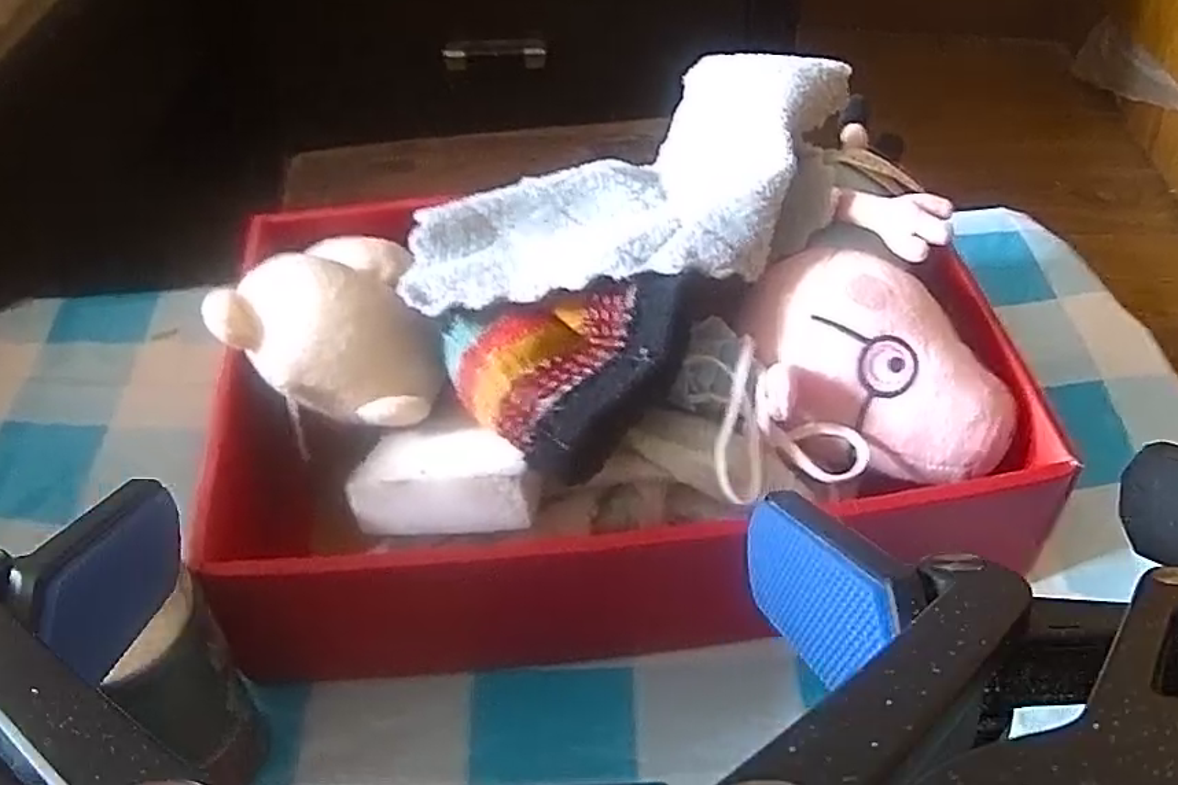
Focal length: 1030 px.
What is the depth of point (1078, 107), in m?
1.078
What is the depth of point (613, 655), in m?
0.334
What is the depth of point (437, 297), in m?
0.343
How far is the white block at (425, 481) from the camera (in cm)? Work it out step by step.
True size ~ 6.4 cm
Edge pixels: (344, 484), (535, 477)
Size in pixels = sqrt((535 - 344)**2 + (484 - 477)**2) = 191 px
Depth = focal length * true size / size in pixels = 1030 * 6.4 / 191 = 34.5 cm
